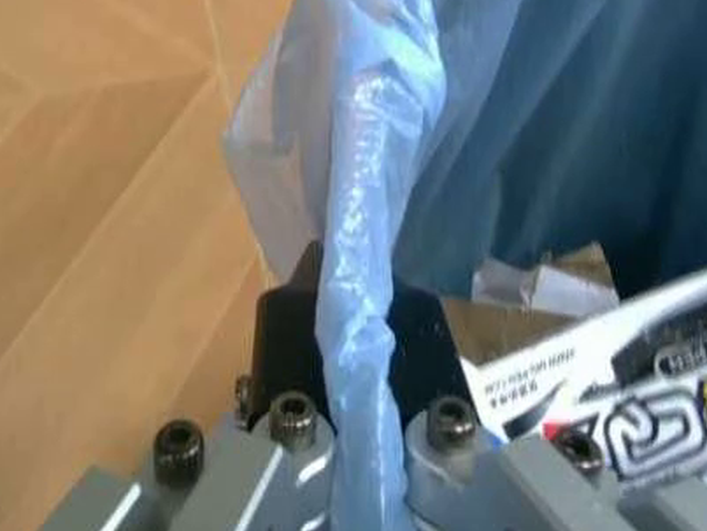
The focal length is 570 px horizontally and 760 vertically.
How far does the camera sit from the surface at (155, 55)? Use m. Just the number.

0.643

I want to know how far the surface at (151, 172) is from the surface at (30, 6). Use m. Just the number.

0.245

What's the distance from my viewpoint to the surface at (62, 461)? Use m. Just the number.

0.438

distance camera the surface at (30, 6)
Use m. Just the number.

0.639

Can you see whether the surface at (57, 361) or the surface at (192, 249) is farther from the camera?

surface at (192, 249)

